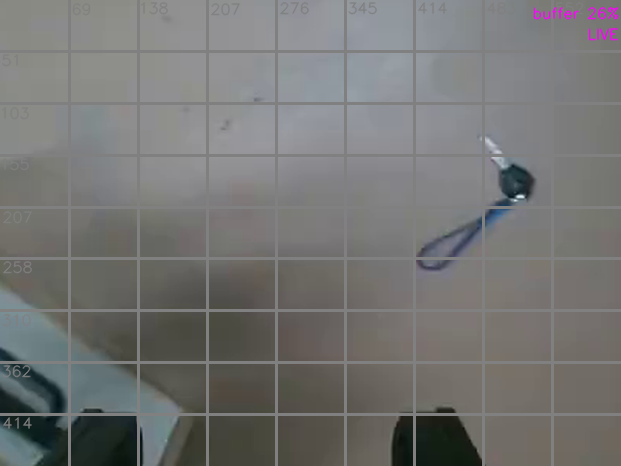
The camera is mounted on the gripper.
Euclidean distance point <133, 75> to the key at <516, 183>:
350 mm
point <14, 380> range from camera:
424 mm
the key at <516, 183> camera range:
535 mm
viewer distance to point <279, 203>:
537 mm
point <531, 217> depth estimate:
540 mm
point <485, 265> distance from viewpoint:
548 mm
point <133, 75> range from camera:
518 mm
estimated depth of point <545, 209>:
539 mm
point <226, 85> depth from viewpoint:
520 mm
